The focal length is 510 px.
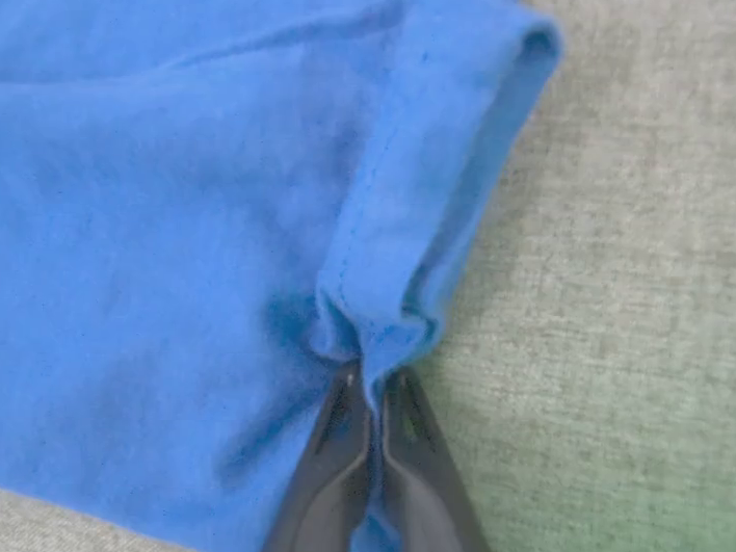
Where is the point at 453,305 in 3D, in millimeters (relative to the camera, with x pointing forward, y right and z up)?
(93, 15, -5)

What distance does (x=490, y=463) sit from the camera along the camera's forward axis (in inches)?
3.47

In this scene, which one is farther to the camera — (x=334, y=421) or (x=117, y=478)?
(x=117, y=478)

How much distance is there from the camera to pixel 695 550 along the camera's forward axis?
7.8 centimetres

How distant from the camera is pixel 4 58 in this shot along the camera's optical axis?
0.436 ft

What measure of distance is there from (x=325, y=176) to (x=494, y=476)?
0.062 meters

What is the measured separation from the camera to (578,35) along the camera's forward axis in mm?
96

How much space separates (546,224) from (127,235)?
0.277 feet

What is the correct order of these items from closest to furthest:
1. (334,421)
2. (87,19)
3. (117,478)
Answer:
(334,421)
(117,478)
(87,19)

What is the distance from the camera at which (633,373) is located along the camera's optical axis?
0.084 meters

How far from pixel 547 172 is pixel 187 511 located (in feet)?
0.308

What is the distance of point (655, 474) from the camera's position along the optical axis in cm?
8.1

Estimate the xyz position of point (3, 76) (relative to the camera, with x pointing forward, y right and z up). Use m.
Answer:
(0.132, -0.092, 0.050)

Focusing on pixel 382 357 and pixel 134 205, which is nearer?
pixel 382 357

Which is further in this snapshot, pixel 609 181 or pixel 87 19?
pixel 87 19

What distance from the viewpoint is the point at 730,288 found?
8.2 cm

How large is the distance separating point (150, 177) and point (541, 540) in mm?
101

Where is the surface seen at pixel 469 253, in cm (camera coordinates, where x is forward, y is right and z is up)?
(9.2, 1.8, 0.4)

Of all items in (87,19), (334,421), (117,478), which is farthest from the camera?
(87,19)

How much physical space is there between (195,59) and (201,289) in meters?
0.049

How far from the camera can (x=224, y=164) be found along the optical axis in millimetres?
101

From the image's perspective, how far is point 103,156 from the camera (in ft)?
0.356
